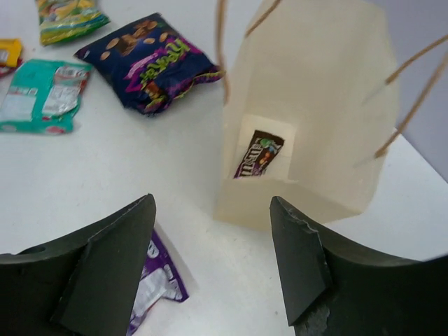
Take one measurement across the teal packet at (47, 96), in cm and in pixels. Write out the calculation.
True size: about 12.5 cm
Endpoints: (6, 94), (80, 99)
Size in pixels = sqrt((80 - 6)^2 + (99 - 94)^2) = 74 px
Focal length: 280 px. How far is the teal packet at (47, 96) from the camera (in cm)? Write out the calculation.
Depth = focal length * true size / size in pixels = 280 * 12.5 / 74 = 47.3 cm
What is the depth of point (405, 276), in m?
0.044
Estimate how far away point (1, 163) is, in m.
0.466
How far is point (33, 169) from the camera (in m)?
0.467
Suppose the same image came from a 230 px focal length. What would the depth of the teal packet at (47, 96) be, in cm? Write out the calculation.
Depth = focal length * true size / size in pixels = 230 * 12.5 / 74 = 38.9 cm
